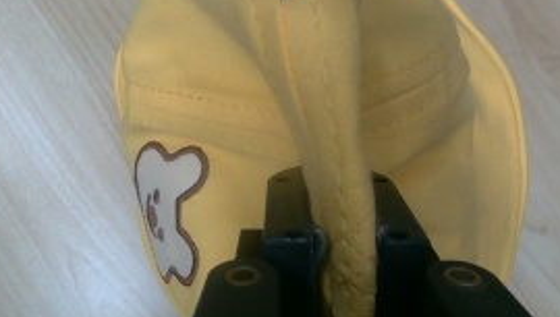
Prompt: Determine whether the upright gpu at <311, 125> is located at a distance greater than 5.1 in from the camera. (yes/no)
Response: I can't spot any upright gpu.

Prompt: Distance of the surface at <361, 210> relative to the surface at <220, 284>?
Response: Looks like 1.2 in.

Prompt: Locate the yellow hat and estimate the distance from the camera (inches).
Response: <330, 125>, 3.3 in

